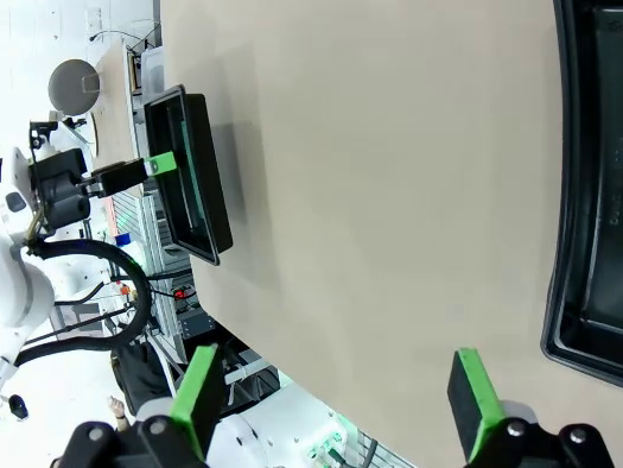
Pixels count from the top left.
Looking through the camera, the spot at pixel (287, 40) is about 35.0 cm away.
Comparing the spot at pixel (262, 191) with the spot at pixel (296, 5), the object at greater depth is the spot at pixel (262, 191).
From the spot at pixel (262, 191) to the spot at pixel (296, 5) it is 19.5 cm.
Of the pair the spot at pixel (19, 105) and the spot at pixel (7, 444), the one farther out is the spot at pixel (19, 105).
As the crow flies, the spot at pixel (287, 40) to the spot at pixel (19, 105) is 291.0 cm.
